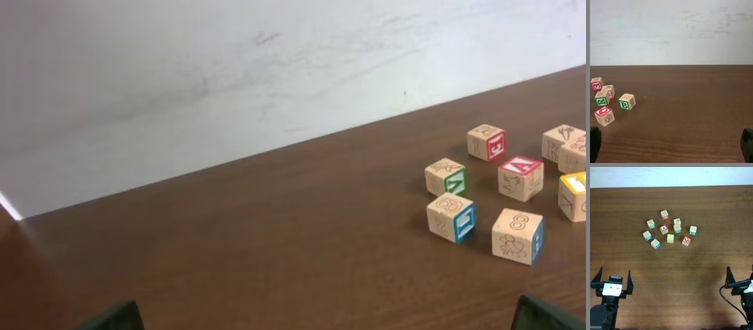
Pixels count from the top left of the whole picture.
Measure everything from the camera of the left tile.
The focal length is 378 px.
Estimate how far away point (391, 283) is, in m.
0.321
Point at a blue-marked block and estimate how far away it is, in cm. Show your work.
Position in the image: (517, 236)
Endpoints: (493, 231), (543, 242)
Apparent size = sqrt((543 - 493)^2 + (242 - 231)^2) = 51 px
Actual size: about 4.0 cm
Depth = focal length * actual size / apparent size = 378 * 4.0 / 51 = 29.6 cm
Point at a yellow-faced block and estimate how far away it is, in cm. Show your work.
Position in the image: (585, 195)
Endpoints: (585, 172), (585, 220)
Apparent size = 220 - 172 = 48 px
Actual size: about 4.1 cm
Depth = focal length * actual size / apparent size = 378 * 4.1 / 48 = 32.3 cm
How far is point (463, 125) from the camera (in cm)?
53.2
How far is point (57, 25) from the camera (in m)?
0.507
